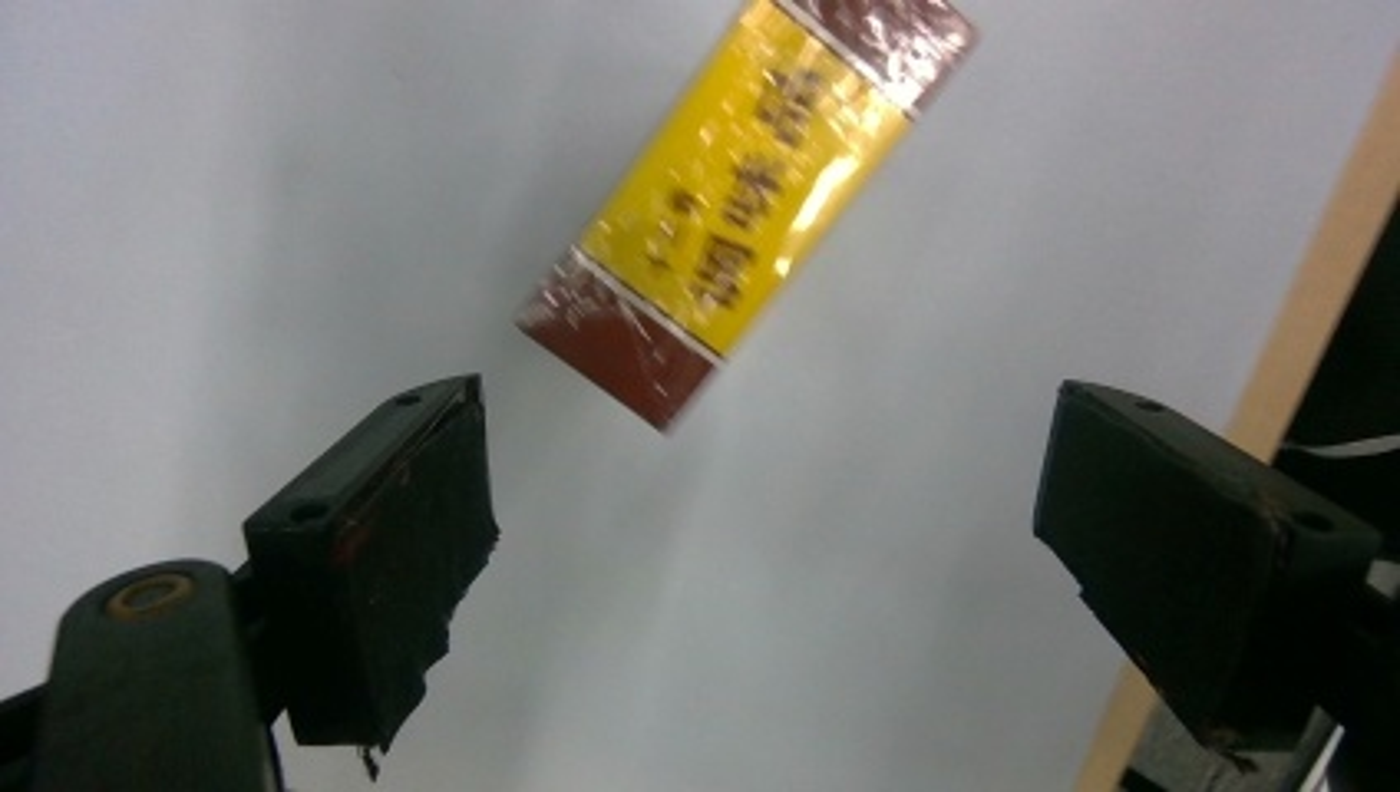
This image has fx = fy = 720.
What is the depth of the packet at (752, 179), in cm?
8.3
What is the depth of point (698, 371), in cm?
8.7
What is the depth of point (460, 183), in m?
0.199
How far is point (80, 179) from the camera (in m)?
0.198
